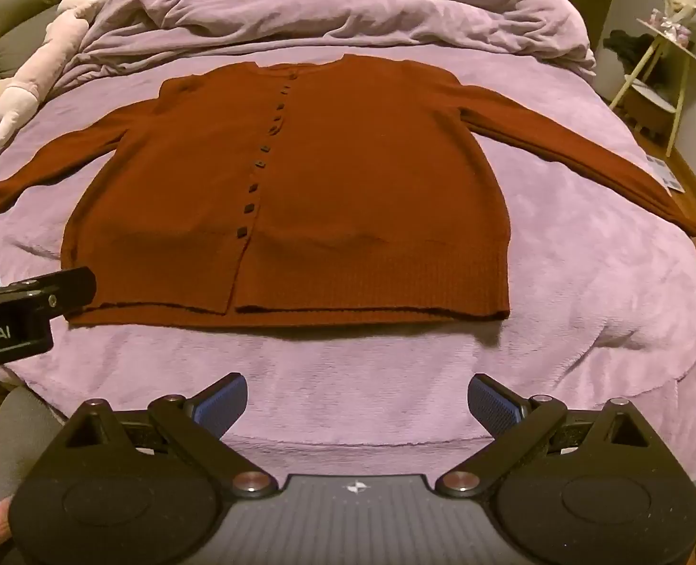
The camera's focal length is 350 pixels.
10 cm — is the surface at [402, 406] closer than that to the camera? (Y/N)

N.

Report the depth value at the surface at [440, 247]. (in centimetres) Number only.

28.8

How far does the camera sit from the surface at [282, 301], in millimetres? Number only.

275

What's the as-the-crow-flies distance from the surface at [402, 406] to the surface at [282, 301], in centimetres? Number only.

12.0

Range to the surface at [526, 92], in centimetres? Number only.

50.2

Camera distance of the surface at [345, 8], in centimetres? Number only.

58.2

